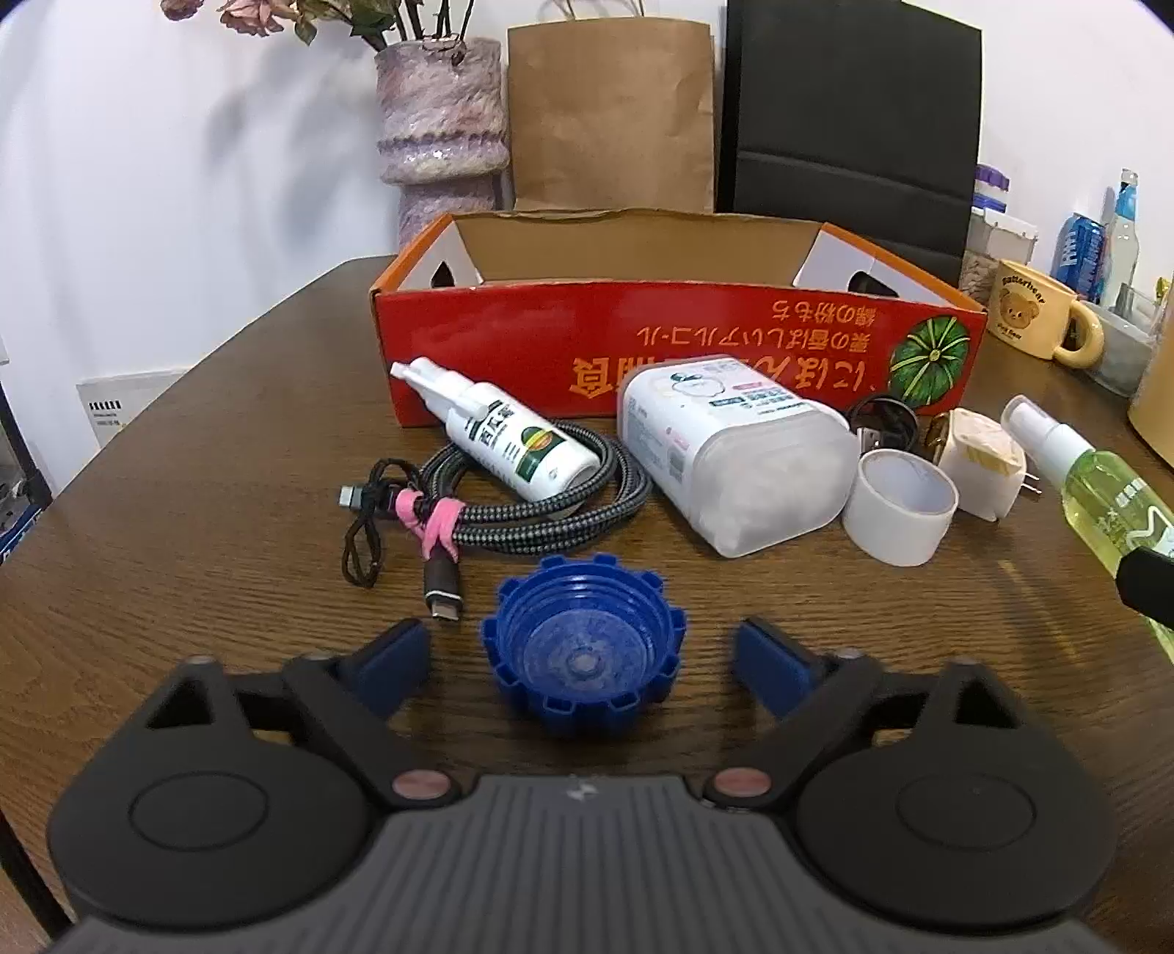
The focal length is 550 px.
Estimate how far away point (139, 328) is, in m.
0.679
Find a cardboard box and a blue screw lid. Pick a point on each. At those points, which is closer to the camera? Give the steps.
Cardboard box: pixel (544, 306), depth ≈ 22.7 cm
Blue screw lid: pixel (580, 641), depth ≈ 14.5 cm
Depths: 14.5 < 22.7
Closer: blue screw lid
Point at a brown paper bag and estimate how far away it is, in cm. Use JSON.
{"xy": [613, 97], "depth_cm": 42.9}
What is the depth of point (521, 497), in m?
0.218
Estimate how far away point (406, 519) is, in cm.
18.4
